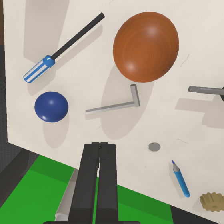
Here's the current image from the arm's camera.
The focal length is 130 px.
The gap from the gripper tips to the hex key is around 0.08 m.
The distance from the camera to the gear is 0.26 m.
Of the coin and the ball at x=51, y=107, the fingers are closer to the ball.
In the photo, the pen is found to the right of the gripper.
